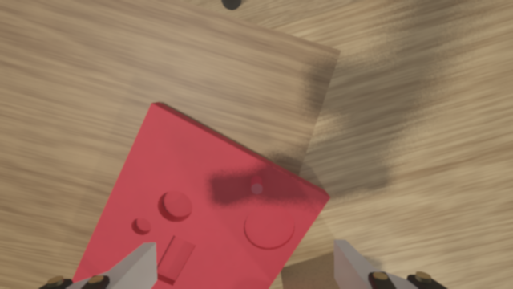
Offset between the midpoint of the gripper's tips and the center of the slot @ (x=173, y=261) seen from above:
4 inches
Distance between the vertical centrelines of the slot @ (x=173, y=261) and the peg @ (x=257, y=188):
5 inches
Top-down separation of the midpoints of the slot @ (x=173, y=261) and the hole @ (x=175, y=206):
2 inches
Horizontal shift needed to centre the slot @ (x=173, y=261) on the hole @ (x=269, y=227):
4 inches
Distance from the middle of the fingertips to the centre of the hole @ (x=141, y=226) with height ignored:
4 inches
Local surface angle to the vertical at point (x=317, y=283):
0°
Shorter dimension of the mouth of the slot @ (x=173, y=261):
1 inch
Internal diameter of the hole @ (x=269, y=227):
2 inches
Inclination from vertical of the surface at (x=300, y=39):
86°
